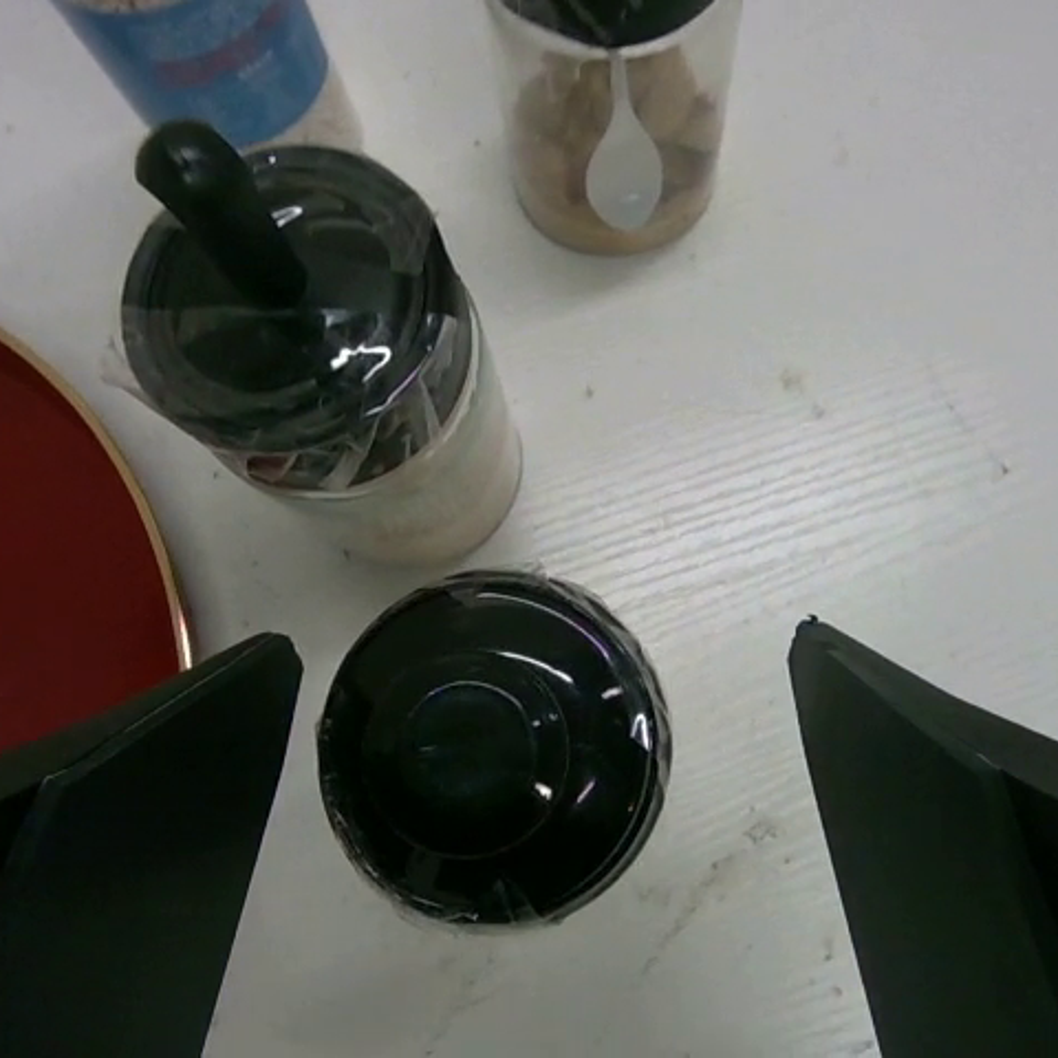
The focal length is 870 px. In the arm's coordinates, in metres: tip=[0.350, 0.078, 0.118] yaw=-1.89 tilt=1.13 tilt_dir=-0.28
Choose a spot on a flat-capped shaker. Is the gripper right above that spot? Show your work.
Flat-capped shaker: at (490, 752)
Spot straight below the gripper: (541, 649)
Offset right in the picture: about -0.005 m
Offset up in the picture: about -0.017 m
Picture right, in the arm's axes = (cos(yaw), sin(yaw)) = (cos(-1.89), sin(-1.89)) = (-0.314, -0.949)
Picture up, in the arm's axes = (-sin(yaw), cos(yaw)) = (0.949, -0.314)
Move = offset right * picture right + offset up * picture up = -0.005 * (-0.314, -0.949) + (-0.017) * (0.949, -0.314) = (-0.015, 0.010) m
Target = tip + move = (0.350, 0.078) + (-0.015, 0.010) = (0.335, 0.088) m
Length of the move = sqrt((-0.015)^2 + 0.010^2) = 0.018 m
Lined up (within 0.02 m)? 0.018 < 0.02, so yes
